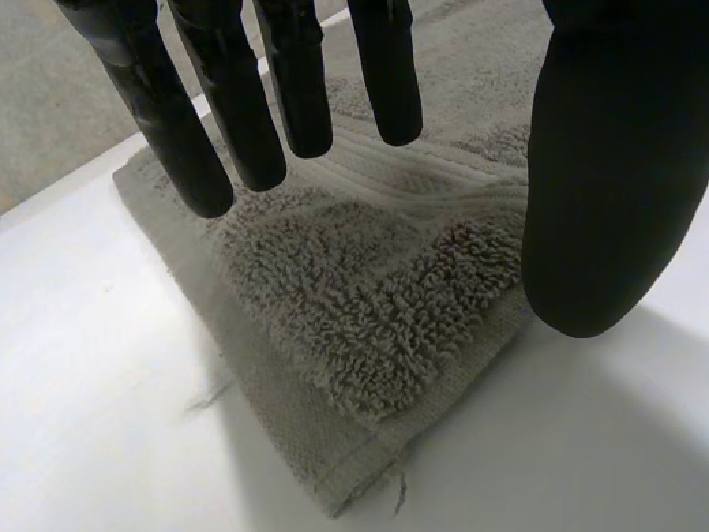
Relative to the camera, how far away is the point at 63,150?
24.84 inches

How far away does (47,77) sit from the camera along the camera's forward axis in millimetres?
600

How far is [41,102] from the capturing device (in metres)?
0.607

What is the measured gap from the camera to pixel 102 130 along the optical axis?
0.637 m

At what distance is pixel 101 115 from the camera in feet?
2.071

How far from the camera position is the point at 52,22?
0.584 meters

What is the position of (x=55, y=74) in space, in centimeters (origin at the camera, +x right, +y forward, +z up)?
(-33.0, 60.1, 21.2)

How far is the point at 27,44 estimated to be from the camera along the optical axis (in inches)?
22.98

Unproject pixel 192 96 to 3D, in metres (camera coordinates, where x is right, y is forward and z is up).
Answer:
(-0.195, 0.655, 0.206)

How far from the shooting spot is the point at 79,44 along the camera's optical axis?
600 millimetres

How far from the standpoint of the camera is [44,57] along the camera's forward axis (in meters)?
0.592

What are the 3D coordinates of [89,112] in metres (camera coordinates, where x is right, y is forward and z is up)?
(-0.304, 0.626, 0.177)
